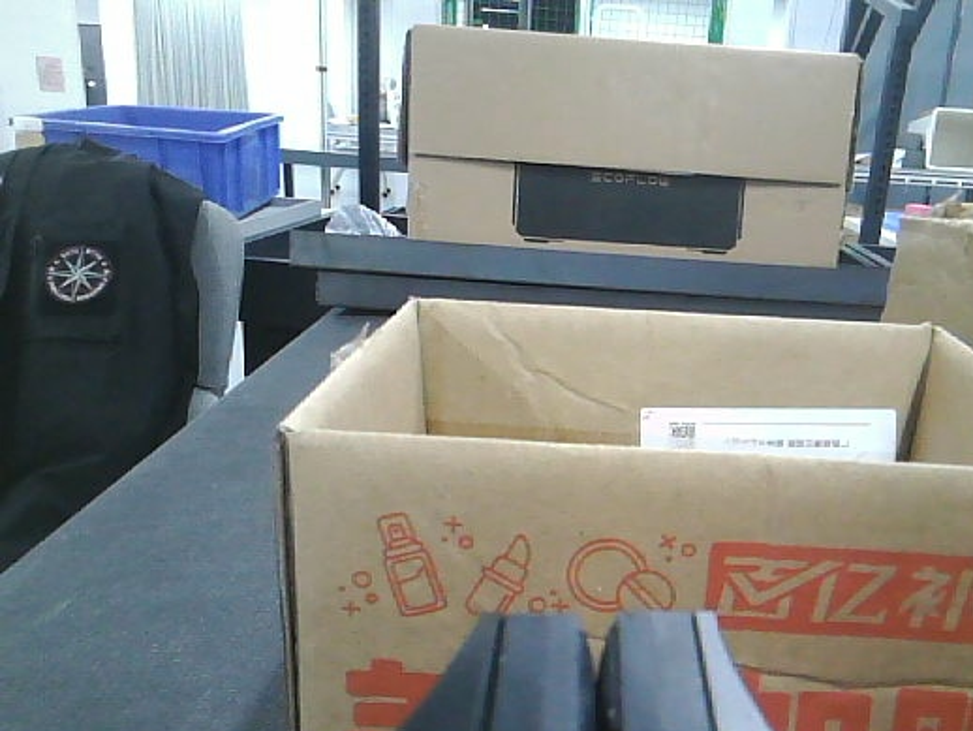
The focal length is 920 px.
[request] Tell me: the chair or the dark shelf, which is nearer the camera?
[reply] the dark shelf
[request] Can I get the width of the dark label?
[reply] approx. 0.074m
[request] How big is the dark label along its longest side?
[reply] approx. 0.245m
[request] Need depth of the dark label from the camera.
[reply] approx. 0.982m
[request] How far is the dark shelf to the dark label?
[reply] approx. 0.093m
